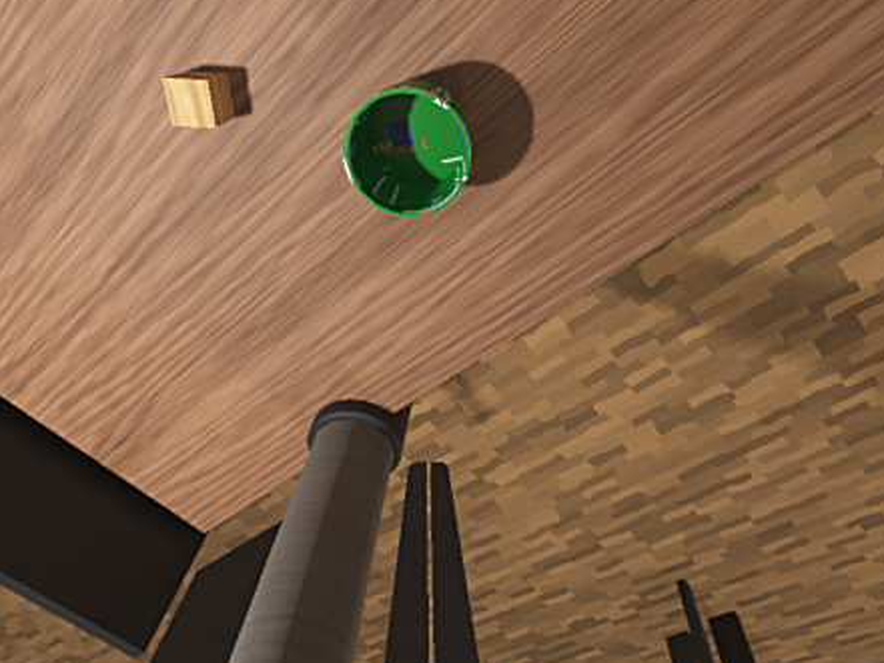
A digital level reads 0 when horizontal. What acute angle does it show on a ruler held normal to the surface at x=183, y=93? 90 degrees
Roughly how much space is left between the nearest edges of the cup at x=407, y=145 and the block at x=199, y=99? 92mm
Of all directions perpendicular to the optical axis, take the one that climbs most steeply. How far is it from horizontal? 34 degrees
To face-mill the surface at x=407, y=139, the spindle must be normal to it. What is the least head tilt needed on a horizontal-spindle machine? 90 degrees
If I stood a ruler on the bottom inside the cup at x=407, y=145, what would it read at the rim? 49mm
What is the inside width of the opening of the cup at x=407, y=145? 73mm
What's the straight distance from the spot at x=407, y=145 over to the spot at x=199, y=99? 135mm
